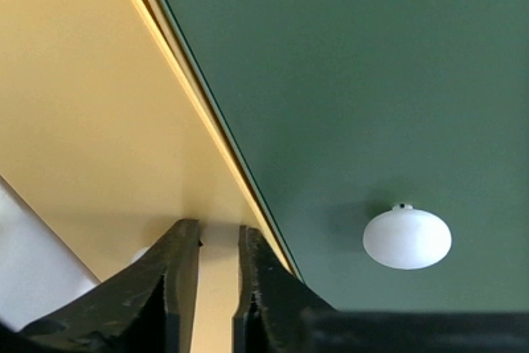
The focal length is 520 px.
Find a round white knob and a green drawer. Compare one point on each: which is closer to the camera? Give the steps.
Round white knob: pixel (407, 238), depth ≈ 12.9 cm
Green drawer: pixel (369, 7), depth ≈ 9.6 cm
Comparison: 9.6 < 12.9
Answer: green drawer
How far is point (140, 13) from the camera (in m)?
0.102
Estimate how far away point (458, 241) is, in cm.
13.5
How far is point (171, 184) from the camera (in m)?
0.137
